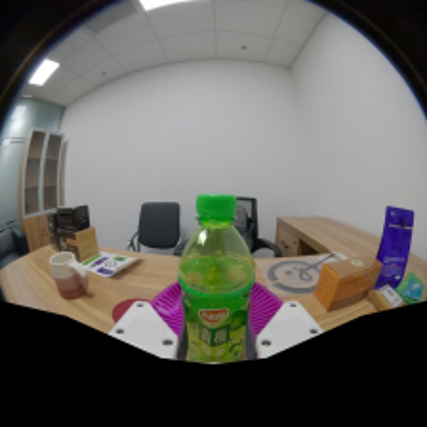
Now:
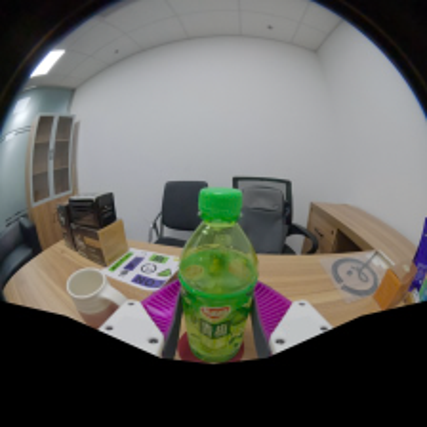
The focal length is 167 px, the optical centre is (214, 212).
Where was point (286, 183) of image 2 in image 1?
[252, 201]
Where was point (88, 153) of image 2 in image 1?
[75, 173]
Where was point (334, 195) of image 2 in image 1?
[306, 209]
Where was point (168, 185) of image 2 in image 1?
[145, 206]
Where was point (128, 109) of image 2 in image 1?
[112, 133]
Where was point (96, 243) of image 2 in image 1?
[74, 242]
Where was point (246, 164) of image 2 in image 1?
[217, 186]
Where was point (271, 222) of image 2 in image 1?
hidden
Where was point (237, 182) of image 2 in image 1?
hidden
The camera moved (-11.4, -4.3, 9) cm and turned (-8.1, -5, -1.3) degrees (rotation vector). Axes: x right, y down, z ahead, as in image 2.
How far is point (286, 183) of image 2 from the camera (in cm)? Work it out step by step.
Same point in image 1: (252, 201)
Lens distortion: too large to triangulate
Estimated depth ≈ 106.6 cm
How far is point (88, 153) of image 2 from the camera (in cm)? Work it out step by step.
Same point in image 1: (75, 173)
Lens distortion: too large to triangulate
Estimated depth ≈ 164.7 cm
